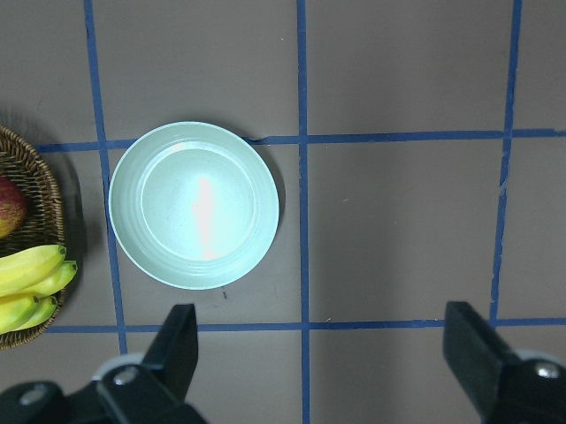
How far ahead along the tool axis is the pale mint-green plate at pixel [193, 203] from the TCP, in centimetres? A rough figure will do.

It's 34 centimetres.

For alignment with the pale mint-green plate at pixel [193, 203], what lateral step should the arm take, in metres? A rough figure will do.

Best guess: 0.14 metres to the left.

